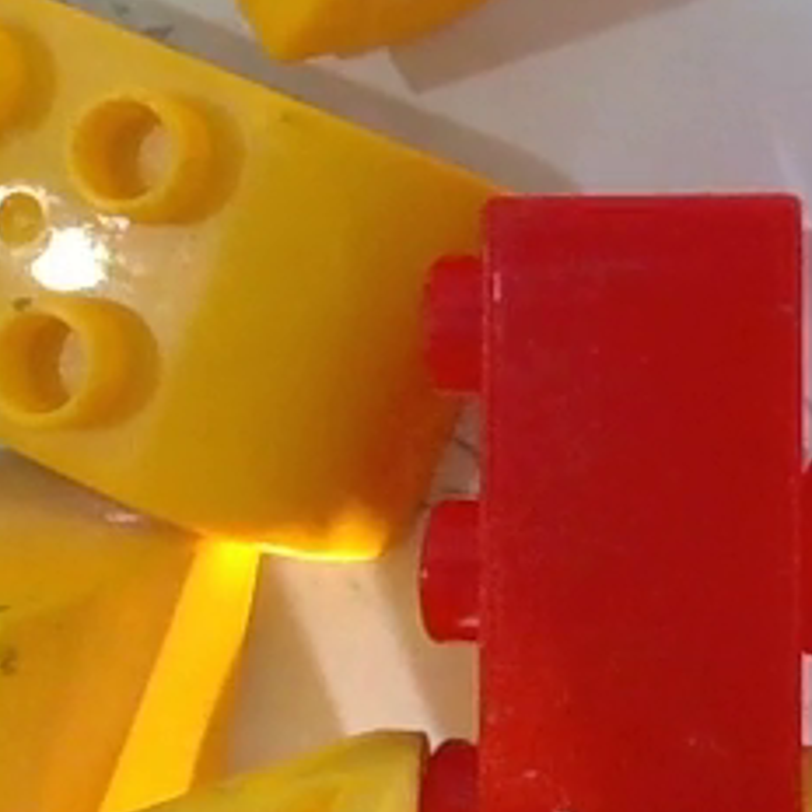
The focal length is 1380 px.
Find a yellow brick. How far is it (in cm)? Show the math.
Position in the image: (92, 222)
Edges: (32, 456), (197, 62)
Size in the image = √((197 − 32)² + (456 − 62)²) = 427 px
Physical size ≈ 3.0 cm
Distance from the camera = focal length × physical size / size in the image = 1380 × 3.0 / 427 = 9.7 cm
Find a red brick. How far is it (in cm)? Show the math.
Position in the image: (635, 554)
Edges: (481, 652), (799, 652)
Size in the image = 799 − 481 = 318 px
Physical size ≈ 1.8 cm
Distance from the camera = focal length × physical size / size in the image = 1380 × 1.8 / 318 = 7.8 cm
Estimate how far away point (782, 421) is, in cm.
7.8
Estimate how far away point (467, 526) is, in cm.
8.2
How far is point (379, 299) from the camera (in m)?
0.101
